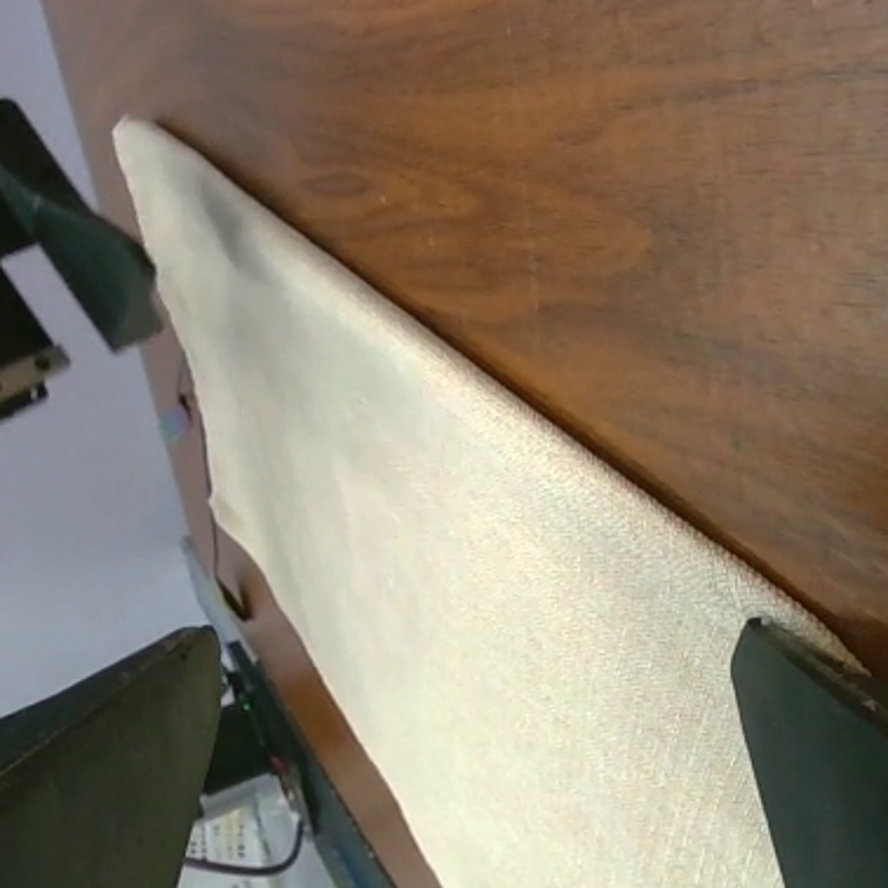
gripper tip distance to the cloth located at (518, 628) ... 4 in
